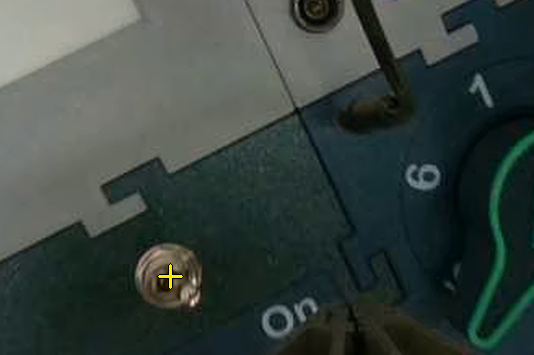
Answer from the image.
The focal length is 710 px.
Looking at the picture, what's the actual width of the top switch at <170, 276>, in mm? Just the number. 17
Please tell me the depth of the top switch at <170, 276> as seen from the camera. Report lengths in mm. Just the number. 186
